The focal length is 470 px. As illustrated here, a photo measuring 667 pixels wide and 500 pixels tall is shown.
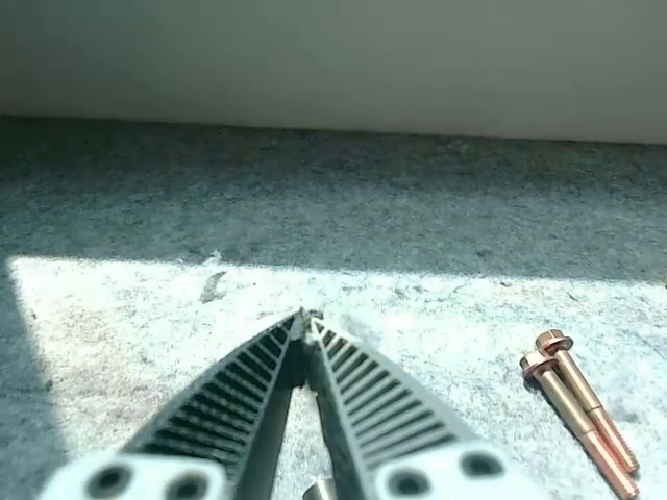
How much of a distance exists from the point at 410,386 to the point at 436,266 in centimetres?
22.9

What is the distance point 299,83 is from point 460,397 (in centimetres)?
31.2

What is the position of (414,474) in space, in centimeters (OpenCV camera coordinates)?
(1.2, 3.5, 7.3)

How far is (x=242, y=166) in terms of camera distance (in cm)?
40.6

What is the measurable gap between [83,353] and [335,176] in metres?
0.231

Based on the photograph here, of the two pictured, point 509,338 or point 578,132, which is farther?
point 578,132

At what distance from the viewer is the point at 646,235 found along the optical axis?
1.164 feet

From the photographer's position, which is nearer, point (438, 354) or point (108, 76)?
point (438, 354)

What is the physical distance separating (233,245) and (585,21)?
340 mm

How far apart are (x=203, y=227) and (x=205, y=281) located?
0.056m

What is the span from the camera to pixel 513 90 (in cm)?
43.1

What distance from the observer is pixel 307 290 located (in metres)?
0.298

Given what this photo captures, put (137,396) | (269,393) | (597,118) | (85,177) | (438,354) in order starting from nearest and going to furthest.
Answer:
(269,393), (137,396), (438,354), (85,177), (597,118)

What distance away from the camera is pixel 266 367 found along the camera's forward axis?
109mm

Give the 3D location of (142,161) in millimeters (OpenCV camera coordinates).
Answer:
(-164, -76, 403)

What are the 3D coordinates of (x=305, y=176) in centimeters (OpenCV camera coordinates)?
(-2.3, -6.3, 39.7)

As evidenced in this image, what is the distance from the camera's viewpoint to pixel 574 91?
0.430 meters

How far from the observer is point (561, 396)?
0.237m

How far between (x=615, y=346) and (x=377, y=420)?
24.1cm

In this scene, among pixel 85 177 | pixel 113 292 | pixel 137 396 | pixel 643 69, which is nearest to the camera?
pixel 137 396

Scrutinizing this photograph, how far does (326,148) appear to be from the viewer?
43.4 cm

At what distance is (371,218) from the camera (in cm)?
35.8
